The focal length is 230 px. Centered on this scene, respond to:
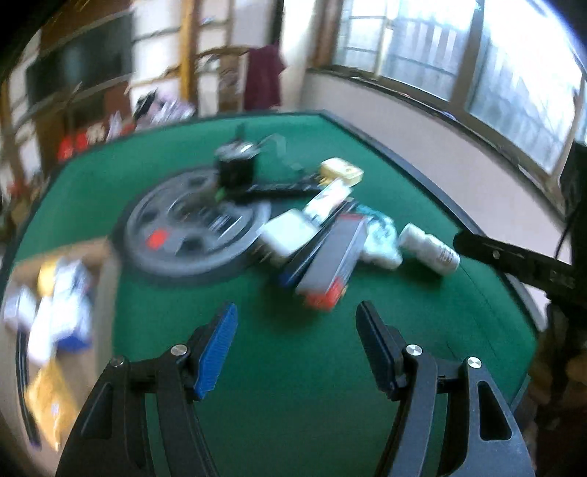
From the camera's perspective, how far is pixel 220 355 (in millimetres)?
84

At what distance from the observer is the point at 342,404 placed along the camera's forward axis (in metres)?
0.141

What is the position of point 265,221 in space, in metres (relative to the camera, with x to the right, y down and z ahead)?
(-0.035, -0.033, 0.264)

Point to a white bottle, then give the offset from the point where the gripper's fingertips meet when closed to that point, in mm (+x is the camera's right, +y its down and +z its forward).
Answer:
(429,247), offset (144, -36, 80)

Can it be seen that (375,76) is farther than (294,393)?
Yes

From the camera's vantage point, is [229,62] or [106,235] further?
[229,62]

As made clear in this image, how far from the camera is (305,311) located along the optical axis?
19.4 centimetres

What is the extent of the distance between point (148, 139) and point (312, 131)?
1.329 feet

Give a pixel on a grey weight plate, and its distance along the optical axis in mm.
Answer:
[190, 234], 235 mm

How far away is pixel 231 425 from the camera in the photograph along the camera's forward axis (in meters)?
0.122

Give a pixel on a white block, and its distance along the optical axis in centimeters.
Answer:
(288, 234), 21.6 centimeters

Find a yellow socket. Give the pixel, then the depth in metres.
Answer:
[342, 170], 0.334 metres

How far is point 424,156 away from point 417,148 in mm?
64

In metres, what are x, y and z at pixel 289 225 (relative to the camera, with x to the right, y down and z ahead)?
(-0.005, -0.023, 0.225)

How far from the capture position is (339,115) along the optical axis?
4.945 feet

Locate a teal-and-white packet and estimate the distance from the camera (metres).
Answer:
[381, 239], 0.227 metres

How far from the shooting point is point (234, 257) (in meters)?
0.224

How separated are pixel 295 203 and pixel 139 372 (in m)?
0.267

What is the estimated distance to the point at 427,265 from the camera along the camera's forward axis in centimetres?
22.6

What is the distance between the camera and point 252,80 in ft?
3.096

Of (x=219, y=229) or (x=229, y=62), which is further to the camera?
(x=229, y=62)

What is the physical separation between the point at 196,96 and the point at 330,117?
1.698 meters

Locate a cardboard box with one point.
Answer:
[54,293]
